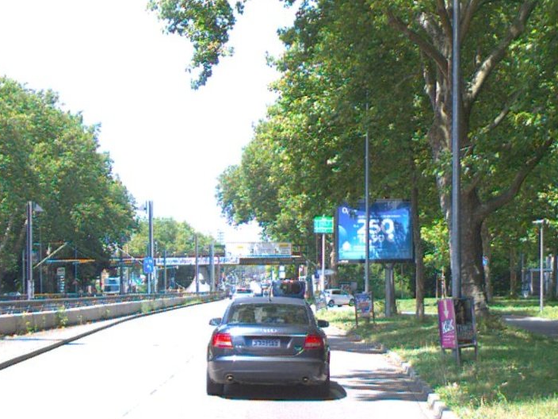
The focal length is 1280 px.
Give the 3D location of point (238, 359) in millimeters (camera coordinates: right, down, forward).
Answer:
(-552, 1988, 17717)

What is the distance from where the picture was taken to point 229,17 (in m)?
32.1

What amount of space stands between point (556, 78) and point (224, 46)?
8476mm

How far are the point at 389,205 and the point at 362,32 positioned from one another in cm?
1569

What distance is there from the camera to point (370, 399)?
19173 millimetres

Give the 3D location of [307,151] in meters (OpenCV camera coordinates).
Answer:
(1.19, -2.22, 51.79)

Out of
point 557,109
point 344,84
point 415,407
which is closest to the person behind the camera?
point 415,407

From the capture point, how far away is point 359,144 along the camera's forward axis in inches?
1999

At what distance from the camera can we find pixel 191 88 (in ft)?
108

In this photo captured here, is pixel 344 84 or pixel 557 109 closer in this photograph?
pixel 557 109

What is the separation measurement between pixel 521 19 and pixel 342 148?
46.6 feet

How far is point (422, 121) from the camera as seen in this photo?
48621mm

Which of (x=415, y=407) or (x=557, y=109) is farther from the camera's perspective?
(x=557, y=109)

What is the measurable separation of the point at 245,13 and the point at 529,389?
57.6 ft

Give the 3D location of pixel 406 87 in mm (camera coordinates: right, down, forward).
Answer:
(4666, -4224, 47046)

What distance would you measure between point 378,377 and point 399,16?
14.3m

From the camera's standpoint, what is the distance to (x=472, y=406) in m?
15.6

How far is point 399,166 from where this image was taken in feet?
174

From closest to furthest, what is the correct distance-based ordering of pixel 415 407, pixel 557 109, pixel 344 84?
1. pixel 415 407
2. pixel 557 109
3. pixel 344 84

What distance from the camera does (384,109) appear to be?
48.2m

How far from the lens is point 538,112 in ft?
113

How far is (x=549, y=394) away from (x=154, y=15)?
18634 mm

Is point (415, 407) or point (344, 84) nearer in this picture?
point (415, 407)
